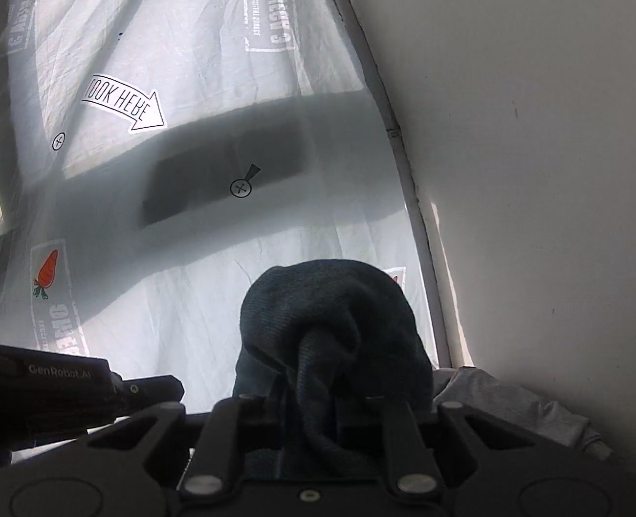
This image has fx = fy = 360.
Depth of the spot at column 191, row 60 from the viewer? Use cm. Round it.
46
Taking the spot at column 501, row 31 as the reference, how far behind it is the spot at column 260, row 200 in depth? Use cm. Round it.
22
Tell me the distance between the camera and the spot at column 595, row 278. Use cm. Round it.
28
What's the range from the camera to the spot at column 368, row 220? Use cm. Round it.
54
